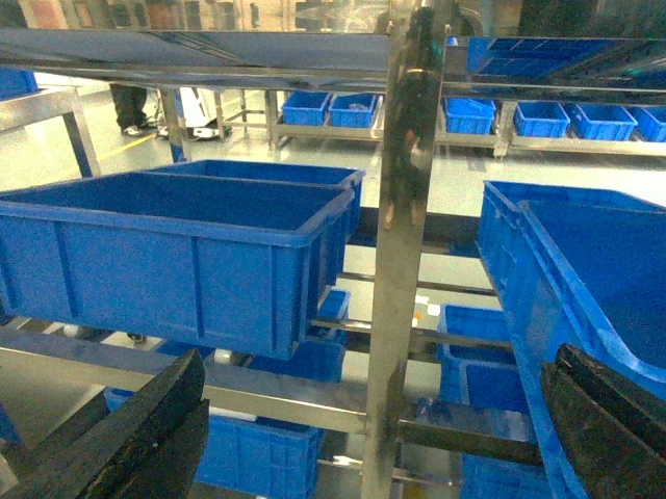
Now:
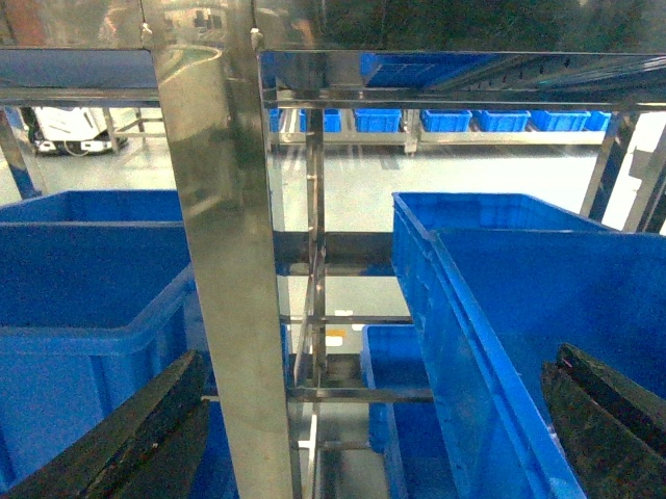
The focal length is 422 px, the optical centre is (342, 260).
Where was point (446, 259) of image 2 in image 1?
[534, 220]
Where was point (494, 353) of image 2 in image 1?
[568, 274]
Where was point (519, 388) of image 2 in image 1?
[585, 292]
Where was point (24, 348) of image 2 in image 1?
[231, 237]
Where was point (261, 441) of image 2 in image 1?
[396, 298]
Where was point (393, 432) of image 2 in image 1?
[465, 387]
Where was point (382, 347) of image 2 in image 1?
[458, 326]
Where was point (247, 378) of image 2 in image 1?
[397, 246]
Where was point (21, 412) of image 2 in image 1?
[217, 286]
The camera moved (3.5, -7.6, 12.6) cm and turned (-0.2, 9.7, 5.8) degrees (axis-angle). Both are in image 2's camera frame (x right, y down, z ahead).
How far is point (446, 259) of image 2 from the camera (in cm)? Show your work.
Match in image 1: (534, 220)
Lens distortion: small
Corrected for the turn = (534, 220) rotated by (0.2, -9.7, -5.8) degrees = (449, 206)
Disparity in y = 206 − 259 = -53 px
Pixels from centre = 206 − 260 = -54 px
Depth = (focal length × move down − pixels from centre × move ahead) ÷ disparity = (422 × (-7.6) − (-54) × 12.6) ÷ (-53) = (-3207.2 − (-680.4)) ÷ (-53) = -2526.8 ÷ (-53) = 47.7 cm
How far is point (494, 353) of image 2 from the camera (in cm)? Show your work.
Match in image 1: (568, 274)
Lens distortion: small
Corrected for the turn = (568, 274) rotated by (0.2, -9.7, -5.8) degrees = (483, 254)
Disparity in y = 254 − 353 = -99 px
Pixels from centre = 254 − 260 = -6 px
Depth = (focal length × move down − pixels from centre × move ahead) ÷ disparity = (422 × (-7.6) − (-6) × 12.6) ÷ (-99) = (-3207.2 − (-75.6)) ÷ (-99) = -3131.6 ÷ (-99) = 31.6 cm
